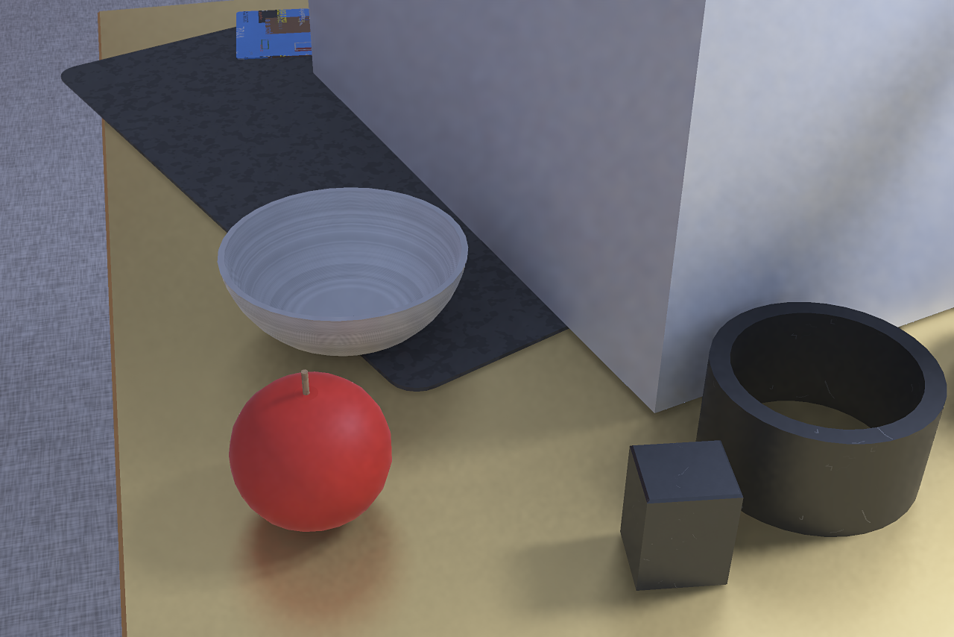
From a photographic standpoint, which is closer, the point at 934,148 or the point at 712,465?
the point at 712,465

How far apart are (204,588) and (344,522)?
0.06 meters

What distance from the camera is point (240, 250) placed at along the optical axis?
0.58 metres

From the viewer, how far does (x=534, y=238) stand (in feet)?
1.96

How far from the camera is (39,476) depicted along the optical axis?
5.402ft

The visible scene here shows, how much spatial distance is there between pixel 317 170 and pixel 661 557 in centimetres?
35.6

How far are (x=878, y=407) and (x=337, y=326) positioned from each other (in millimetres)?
234

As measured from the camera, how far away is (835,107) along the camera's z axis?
0.49 meters

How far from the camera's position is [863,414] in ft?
1.76

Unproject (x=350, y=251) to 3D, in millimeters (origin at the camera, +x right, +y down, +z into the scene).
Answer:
(-63, -33, 617)

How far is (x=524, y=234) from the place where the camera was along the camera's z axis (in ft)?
1.99

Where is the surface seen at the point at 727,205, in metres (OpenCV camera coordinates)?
(0.100, -0.045, 0.490)

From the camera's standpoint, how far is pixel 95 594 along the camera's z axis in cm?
147.9

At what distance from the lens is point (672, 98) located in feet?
1.52

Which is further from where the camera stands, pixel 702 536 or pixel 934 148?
pixel 934 148

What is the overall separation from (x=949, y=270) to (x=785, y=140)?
154mm

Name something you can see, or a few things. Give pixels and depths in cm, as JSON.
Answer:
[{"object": "card", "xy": [273, 33], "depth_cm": 87.6}, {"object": "bowl", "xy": [343, 268], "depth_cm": 61.5}]

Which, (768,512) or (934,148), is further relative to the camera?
(934,148)
